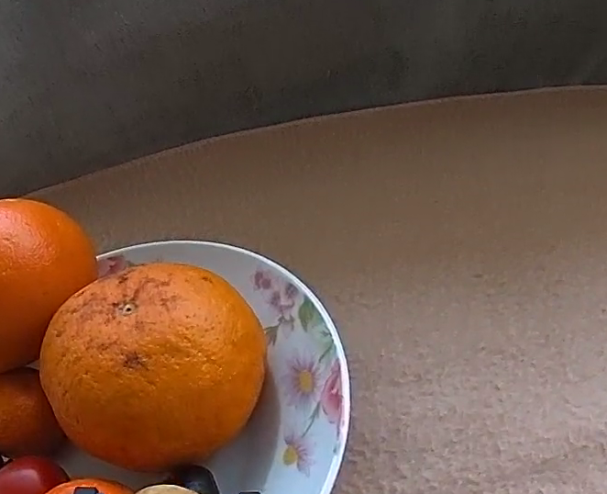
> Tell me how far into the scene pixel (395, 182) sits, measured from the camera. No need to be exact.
27 cm
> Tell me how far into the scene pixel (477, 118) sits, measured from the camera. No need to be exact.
29 cm
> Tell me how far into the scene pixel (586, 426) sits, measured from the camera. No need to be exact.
16 cm
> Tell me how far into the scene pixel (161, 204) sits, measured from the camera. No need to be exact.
30 cm
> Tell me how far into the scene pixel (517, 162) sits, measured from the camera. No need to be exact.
26 cm
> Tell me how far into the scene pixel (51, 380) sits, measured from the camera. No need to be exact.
16 cm
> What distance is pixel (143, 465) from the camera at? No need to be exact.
15 cm
